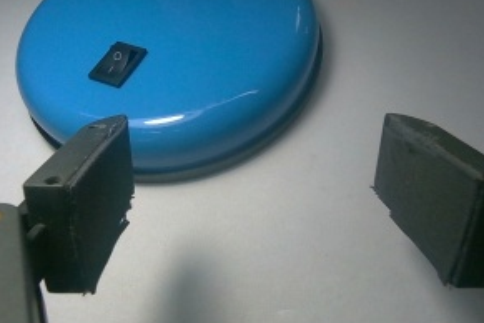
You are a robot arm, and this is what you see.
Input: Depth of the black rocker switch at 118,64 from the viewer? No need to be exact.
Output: I'd estimate 6 inches.
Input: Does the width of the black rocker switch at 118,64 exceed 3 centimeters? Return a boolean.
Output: false
